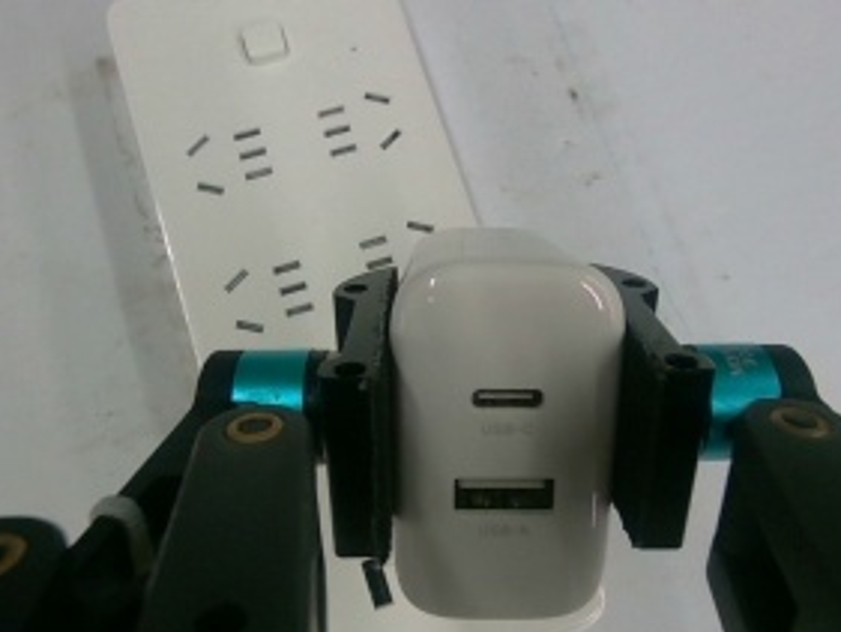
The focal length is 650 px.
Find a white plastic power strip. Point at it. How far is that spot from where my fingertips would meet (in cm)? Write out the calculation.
Where the fingertips would meet: pixel (487, 396), depth ≈ 11.2 cm
White plastic power strip: pixel (297, 157), depth ≈ 18.8 cm
Forward = object depth − fingertip depth = 18.8 − 11.2 = 7.6 cm
Right of the fingertips ≈ -4.9 cm
Down from the fingertips ≈ -6.5 cm
Straight-line distance = √(forward² + right² + down²) = √(7.6² + (-4.9)² + (-6.5)²) = 11.1 cm
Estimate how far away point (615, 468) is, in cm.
9.9
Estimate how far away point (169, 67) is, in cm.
19.0
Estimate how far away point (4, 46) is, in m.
0.22
